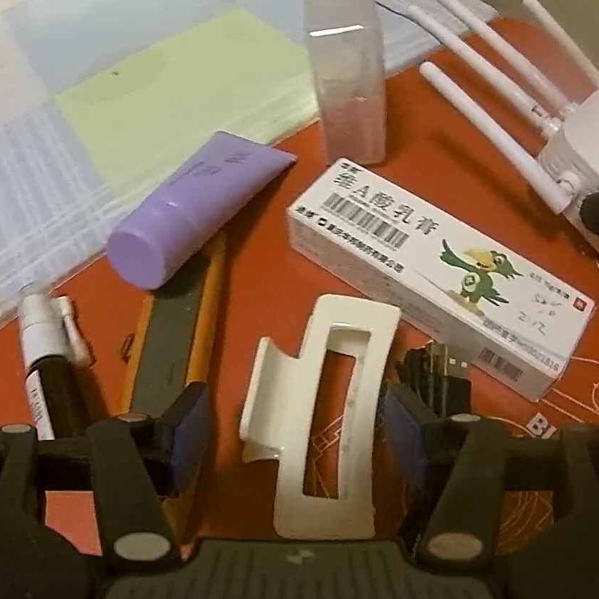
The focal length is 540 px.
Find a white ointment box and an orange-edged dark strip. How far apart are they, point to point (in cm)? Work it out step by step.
White ointment box: at (435, 269), depth ≈ 19.7 cm
Orange-edged dark strip: at (174, 340), depth ≈ 19.6 cm
Gap in the image plane ≈ 10.2 cm
Depth gap = 19.7 - 19.6 = 0.1 cm
Total distance = sqrt(gap in the image plane^2 + depth gap^2) = sqrt(10.2^2 + 0.1^2) = 10.2 cm
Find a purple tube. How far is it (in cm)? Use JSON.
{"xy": [192, 211], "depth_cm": 20.2}
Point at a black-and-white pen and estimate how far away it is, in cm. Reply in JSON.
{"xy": [52, 369], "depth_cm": 19.0}
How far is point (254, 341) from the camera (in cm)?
21.4
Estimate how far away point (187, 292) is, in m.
0.21
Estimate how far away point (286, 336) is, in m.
0.21
